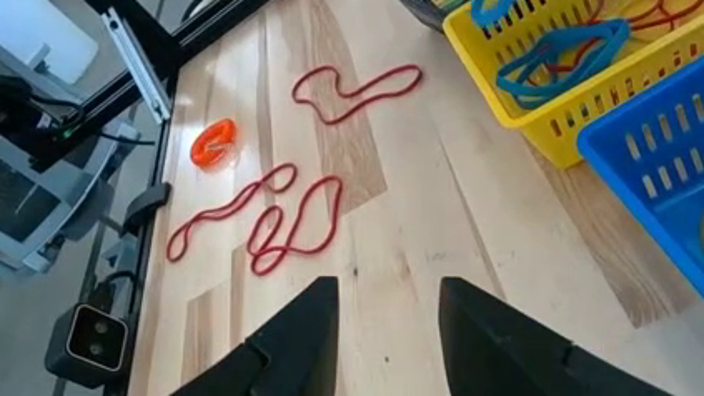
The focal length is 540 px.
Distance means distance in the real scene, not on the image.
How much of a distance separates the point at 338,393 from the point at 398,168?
14.9 centimetres

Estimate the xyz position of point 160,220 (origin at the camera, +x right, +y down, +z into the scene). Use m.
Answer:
(-0.179, 0.021, 0.502)

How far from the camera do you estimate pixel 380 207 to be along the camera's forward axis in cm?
34.9

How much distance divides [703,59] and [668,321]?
0.340 feet

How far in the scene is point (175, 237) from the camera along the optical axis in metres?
0.468

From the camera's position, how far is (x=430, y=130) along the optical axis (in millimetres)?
364

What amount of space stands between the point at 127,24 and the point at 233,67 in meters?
0.158

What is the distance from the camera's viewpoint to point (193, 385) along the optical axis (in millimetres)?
62

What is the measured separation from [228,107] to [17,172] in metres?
1.318

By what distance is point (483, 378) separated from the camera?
8.1 cm

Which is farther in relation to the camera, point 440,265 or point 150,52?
point 150,52

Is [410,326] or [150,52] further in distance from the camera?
[150,52]

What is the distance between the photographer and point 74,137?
772 mm

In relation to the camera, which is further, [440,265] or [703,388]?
[440,265]

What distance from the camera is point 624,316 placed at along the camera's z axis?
228 mm

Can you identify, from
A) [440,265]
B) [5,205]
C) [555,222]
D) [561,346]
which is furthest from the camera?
[5,205]

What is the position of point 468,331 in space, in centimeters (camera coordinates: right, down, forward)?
(1.9, 2.1, 8.6)

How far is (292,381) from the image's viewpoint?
6.3 cm

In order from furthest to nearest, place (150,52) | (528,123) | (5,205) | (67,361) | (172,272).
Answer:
(5,205)
(150,52)
(172,272)
(67,361)
(528,123)

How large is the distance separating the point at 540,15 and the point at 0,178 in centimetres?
165.7

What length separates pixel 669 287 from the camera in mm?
225

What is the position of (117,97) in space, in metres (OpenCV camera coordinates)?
(-0.321, -0.137, 0.733)
